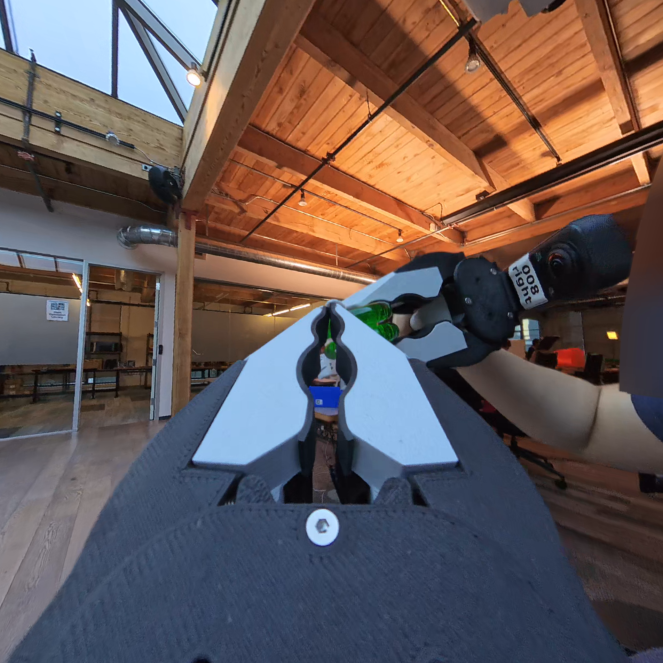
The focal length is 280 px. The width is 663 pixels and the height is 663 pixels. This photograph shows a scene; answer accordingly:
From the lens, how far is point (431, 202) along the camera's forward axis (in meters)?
4.512

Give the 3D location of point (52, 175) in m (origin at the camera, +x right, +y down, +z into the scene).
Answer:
(-3.780, -2.105, 3.801)

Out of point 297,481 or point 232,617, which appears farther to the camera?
point 297,481

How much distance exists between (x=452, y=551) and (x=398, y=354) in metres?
0.059

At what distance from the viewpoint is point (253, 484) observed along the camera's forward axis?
60mm

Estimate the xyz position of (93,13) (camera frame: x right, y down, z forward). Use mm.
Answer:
(-2394, -3211, 2835)

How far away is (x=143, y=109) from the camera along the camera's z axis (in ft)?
11.833

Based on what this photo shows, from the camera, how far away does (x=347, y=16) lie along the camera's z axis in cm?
205.0

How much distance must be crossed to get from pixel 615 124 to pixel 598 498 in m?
3.719

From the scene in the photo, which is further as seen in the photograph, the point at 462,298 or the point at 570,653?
the point at 462,298

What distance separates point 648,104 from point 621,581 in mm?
4111

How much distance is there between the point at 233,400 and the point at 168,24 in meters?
4.664

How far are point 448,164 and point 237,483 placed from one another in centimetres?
445.2

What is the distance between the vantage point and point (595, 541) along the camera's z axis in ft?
4.924

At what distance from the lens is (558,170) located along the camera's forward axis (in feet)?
10.447

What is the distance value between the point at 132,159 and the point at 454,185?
422.4 centimetres

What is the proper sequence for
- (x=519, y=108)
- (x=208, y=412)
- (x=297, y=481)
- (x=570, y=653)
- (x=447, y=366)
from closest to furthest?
(x=570, y=653) → (x=208, y=412) → (x=447, y=366) → (x=297, y=481) → (x=519, y=108)

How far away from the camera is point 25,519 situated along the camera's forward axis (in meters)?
1.714

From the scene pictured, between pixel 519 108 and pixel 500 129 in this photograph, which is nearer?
pixel 519 108

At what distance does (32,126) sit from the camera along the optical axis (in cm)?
286.2

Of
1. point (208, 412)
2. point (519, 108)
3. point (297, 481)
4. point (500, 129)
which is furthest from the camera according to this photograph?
point (500, 129)

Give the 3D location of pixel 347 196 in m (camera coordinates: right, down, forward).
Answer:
(0.222, -1.836, 3.818)

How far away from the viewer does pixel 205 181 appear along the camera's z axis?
10.010 ft
